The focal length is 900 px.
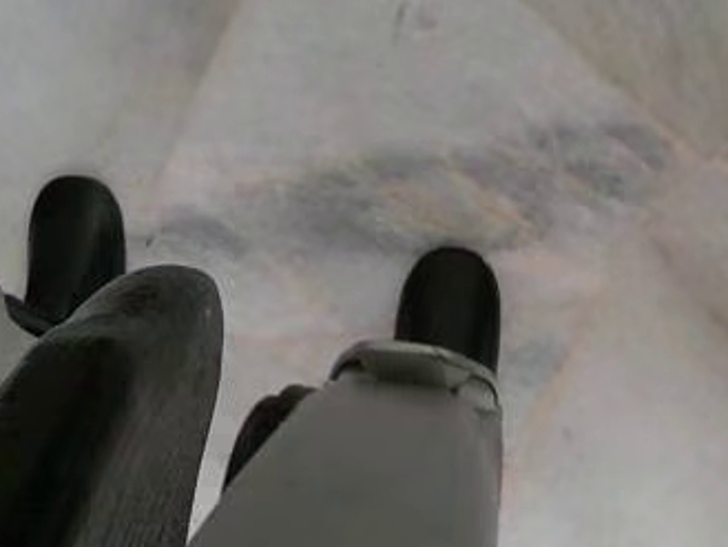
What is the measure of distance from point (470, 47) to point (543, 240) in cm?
14.4

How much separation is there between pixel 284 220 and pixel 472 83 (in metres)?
0.165

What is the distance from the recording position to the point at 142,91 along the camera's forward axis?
0.653m

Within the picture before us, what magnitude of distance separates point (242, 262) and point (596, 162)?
260mm

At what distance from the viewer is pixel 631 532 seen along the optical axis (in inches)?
24.81

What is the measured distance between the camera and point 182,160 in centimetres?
65.3

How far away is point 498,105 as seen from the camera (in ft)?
2.033

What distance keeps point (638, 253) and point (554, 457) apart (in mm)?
153

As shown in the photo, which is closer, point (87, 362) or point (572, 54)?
point (87, 362)

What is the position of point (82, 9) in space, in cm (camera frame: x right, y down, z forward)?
(-20.8, -19.4, 65.5)

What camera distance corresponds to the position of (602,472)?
62.9 centimetres

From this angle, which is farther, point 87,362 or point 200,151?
point 200,151

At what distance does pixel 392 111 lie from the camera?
63.0cm

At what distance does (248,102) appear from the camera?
64.3cm

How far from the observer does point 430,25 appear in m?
0.622

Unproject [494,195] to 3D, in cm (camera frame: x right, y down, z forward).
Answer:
(9.1, -5.4, 62.4)

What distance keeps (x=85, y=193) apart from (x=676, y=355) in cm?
43.4

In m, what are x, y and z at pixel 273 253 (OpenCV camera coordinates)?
(-0.066, -0.014, 0.648)

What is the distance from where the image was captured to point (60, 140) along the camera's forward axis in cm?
66.4

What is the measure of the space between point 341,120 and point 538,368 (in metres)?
0.223
